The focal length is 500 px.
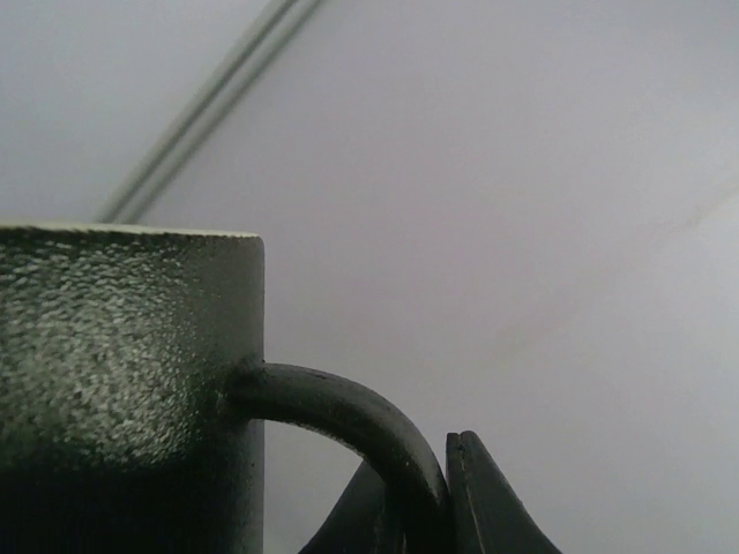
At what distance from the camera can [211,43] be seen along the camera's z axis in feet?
1.678

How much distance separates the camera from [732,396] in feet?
1.458

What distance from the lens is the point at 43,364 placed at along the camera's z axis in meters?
0.052

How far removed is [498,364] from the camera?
0.522 meters

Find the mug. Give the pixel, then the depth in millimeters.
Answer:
[86,381], 56 millimeters

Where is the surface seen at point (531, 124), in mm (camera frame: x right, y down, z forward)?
(159, -150, 476)

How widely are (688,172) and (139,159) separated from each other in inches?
22.83

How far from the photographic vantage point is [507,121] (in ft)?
1.587

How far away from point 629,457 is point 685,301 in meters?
0.171

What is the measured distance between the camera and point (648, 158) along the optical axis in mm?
443

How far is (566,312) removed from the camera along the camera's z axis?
49.1 cm

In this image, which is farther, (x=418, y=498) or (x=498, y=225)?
(x=498, y=225)

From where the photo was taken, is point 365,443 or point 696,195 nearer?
point 365,443

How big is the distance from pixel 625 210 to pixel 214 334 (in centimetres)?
47.6

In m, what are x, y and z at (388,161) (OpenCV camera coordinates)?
(0.021, -0.123, 0.531)

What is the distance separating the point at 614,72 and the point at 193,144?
46.0cm

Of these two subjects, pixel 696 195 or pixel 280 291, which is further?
pixel 280 291

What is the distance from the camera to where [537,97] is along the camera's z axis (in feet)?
1.543
